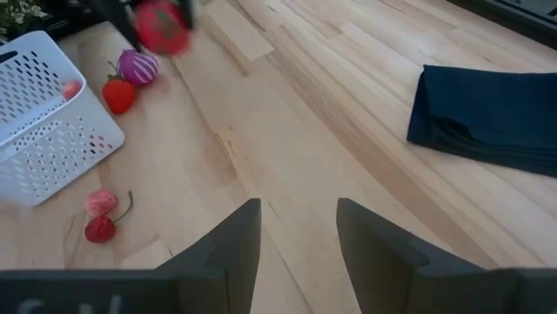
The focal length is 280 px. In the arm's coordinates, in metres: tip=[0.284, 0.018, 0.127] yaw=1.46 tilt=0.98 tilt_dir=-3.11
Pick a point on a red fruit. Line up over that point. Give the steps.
Red fruit: at (119, 94)
Where the gripper would land: (327, 282)
Offset right in the picture ≈ -0.244 m
Offset up in the picture ≈ 0.230 m
Picture right, in the arm's axes = (cos(yaw), sin(yaw)) = (cos(1.46), sin(1.46)) = (0.111, 0.994)
Picture up, in the arm's axes = (-sin(yaw), cos(yaw)) = (-0.994, 0.111)
Move = offset right × picture right + offset up × picture up = -0.244 × (0.111, 0.994) + 0.230 × (-0.994, 0.111) = (-0.256, -0.217) m
New position = tip + move = (0.284, 0.018) + (-0.256, -0.217) = (0.028, -0.199) m
Length of the move = √((-0.256)² + (-0.217)²) = 0.336 m
Already lined up (within 0.02 m)? 0.336 ≥ 0.02, so no
